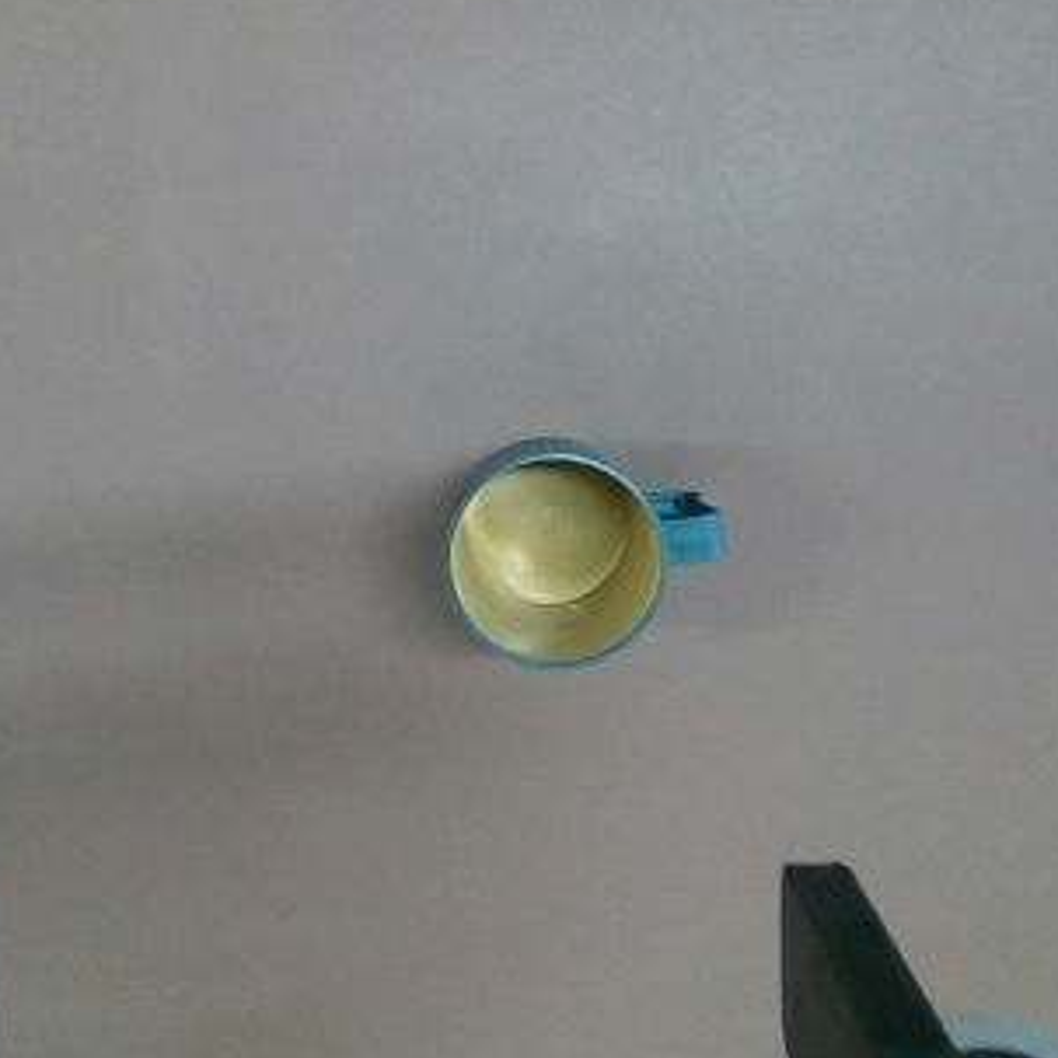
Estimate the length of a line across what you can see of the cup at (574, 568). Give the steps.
Real size ~ 9.4 cm
Opposite edges: (533, 664), (617, 468)
Apparent size = sqrt((617 - 533)**2 + (664 - 468)**2) = 213 px
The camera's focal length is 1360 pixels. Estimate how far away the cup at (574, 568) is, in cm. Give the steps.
Distance = focal length * real size / apparent size = 1360 * 9.4 / 213 = 60.0 cm
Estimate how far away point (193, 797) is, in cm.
60.9
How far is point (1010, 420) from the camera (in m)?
0.59
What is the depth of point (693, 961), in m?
0.61
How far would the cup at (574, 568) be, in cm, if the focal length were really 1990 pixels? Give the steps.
Distance = focal length * real size / apparent size = 1990 * 9.4 / 213 = 87.8 cm
